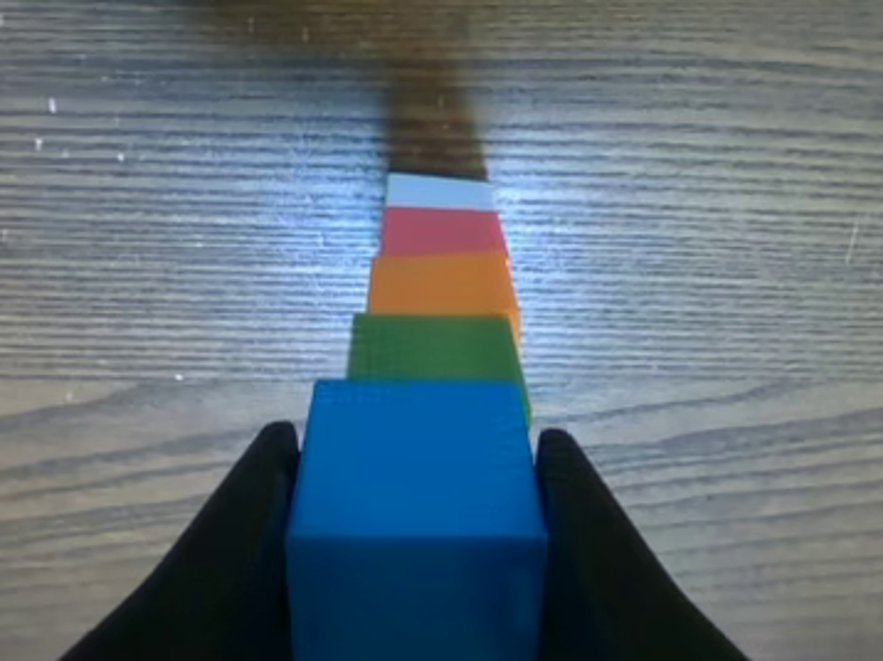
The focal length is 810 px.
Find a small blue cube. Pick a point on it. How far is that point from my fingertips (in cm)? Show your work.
Where the fingertips would meet: pixel (408, 474), depth ≈ 9.9 cm
Small blue cube: pixel (418, 529), depth ≈ 7.7 cm
Ahead = object depth − fingertip depth = 7.7 − 9.9 = -2.2 cm
Right of the fingertips ≈ 0.1 cm
Down from the fingertips ≈ -0.2 cm
Straight-line distance = √(ahead² + right² + down²) = √((-2.2)² + 0.1² + (-0.2)²) = 2.2 cm
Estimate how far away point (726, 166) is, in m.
0.20
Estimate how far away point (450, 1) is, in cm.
19.0
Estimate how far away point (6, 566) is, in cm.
25.2
